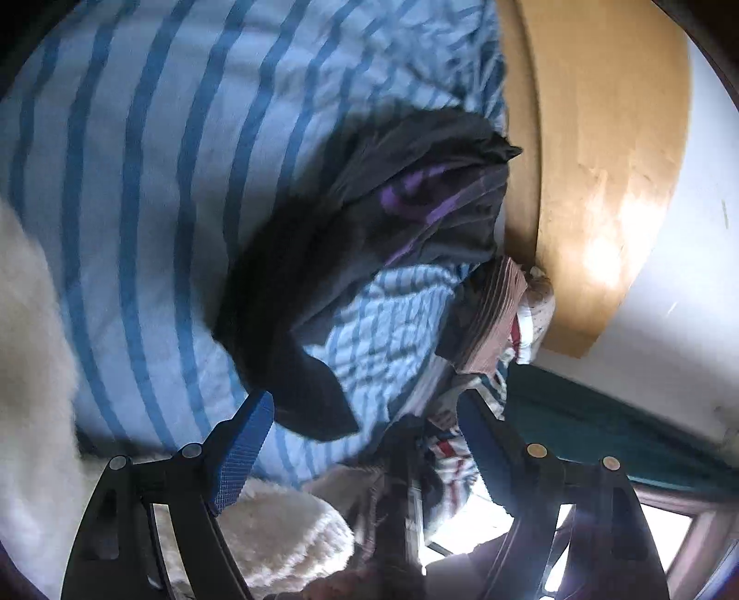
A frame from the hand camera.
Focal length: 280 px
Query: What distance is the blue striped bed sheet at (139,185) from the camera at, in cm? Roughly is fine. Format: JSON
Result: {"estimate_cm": 13}
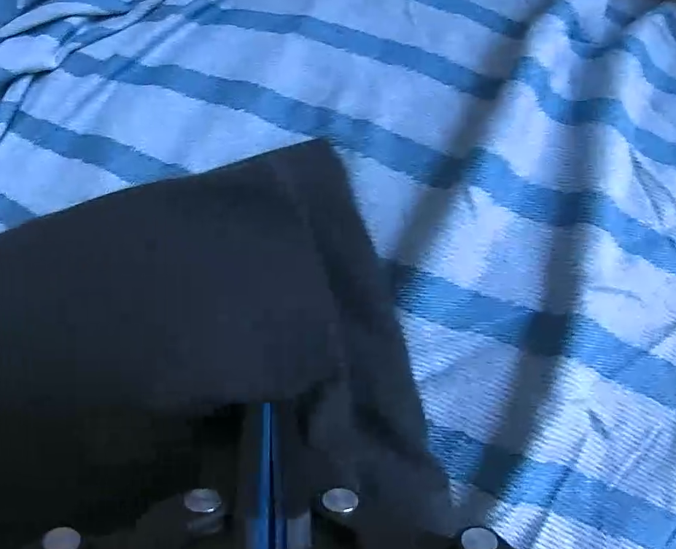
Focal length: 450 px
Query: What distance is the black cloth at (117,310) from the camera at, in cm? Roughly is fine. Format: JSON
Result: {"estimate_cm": 12}
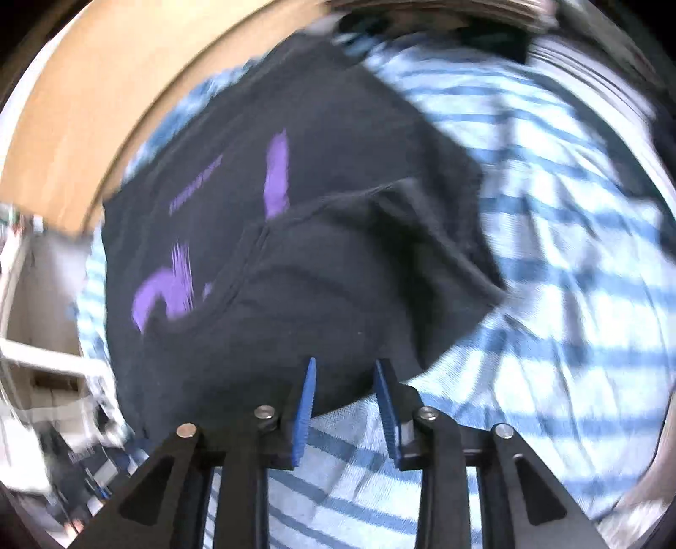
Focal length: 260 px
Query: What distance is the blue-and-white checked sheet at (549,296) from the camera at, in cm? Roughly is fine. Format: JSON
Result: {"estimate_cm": 11}
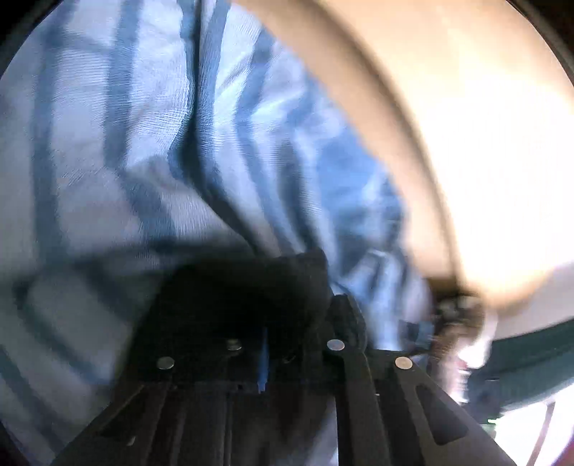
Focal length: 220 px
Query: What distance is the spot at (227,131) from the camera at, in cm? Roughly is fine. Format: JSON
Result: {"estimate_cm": 12}
